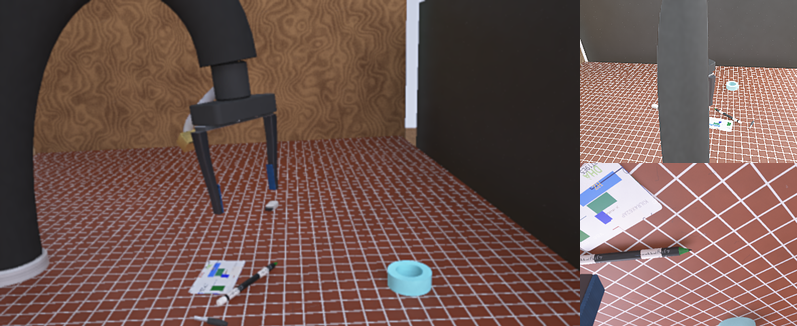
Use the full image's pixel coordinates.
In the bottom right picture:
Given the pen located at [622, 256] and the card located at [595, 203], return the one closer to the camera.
The closer one is the card.
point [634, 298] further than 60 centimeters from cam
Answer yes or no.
no
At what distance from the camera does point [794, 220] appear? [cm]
I'd say 19.6 centimeters.
